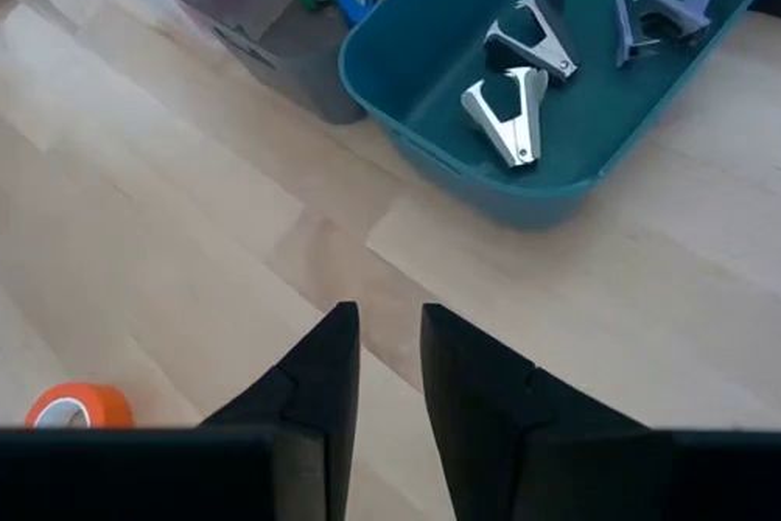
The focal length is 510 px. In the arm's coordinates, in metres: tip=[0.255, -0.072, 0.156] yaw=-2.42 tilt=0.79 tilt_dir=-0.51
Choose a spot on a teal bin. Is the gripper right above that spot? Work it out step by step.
Teal bin: at (413, 61)
Spot straight below the gripper: (471, 393)
Offset right in the image ≈ -0.015 m
Offset up in the image ≈ 0.189 m
Image right, in the arm's axes = (cos(yaw), sin(yaw)) = (cos(-2.42), sin(-2.42)) = (-0.751, -0.661)
Image up, in the arm's axes = (-sin(yaw), cos(yaw)) = (0.661, -0.751)
Move = offset right × image right + offset up × image up = -0.015 × (-0.751, -0.661) + 0.189 × (0.661, -0.751) = (0.136, -0.132) m
New position = tip + move = (0.255, -0.072) + (0.136, -0.132) = (0.391, -0.204) m
Length of the move = √(0.136² + (-0.132)²) = 0.190 m
Lined up (within 0.02 m)? 0.190 ≥ 0.02, so no
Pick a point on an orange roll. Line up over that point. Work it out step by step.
Orange roll: at (91, 402)
Spot straight below the gripper: (471, 393)
Offset right in the image ≈ -0.220 m
Offset up in the image ≈ -0.003 m
Image right, in the arm's axes = (cos(yaw), sin(yaw)) = (cos(-2.42), sin(-2.42)) = (-0.751, -0.661)
Image up, in the arm's axes = (-sin(yaw), cos(yaw)) = (0.661, -0.751)
Move = offset right × image right + offset up × image up = -0.220 × (-0.751, -0.661) + (-0.003) × (0.661, -0.751) = (0.163, 0.148) m
New position = tip + move = (0.255, -0.072) + (0.163, 0.148) = (0.418, 0.076) m
Length of the move = √(0.163² + 0.148²) = 0.220 m
Lined up already (within 0.02 m)? 0.220 ≥ 0.02, so no
